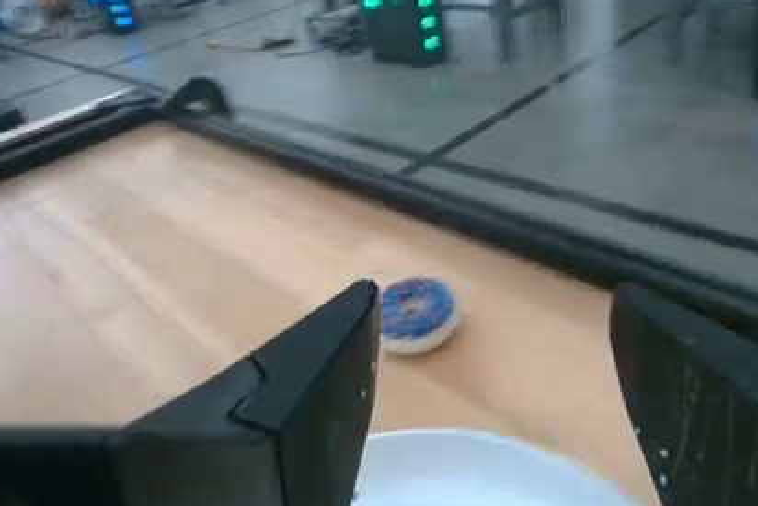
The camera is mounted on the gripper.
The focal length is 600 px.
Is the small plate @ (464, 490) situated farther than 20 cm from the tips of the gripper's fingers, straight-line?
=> no
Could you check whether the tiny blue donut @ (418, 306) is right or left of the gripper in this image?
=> left
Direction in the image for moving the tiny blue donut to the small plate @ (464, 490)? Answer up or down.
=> down
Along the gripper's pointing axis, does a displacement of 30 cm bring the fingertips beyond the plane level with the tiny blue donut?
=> yes
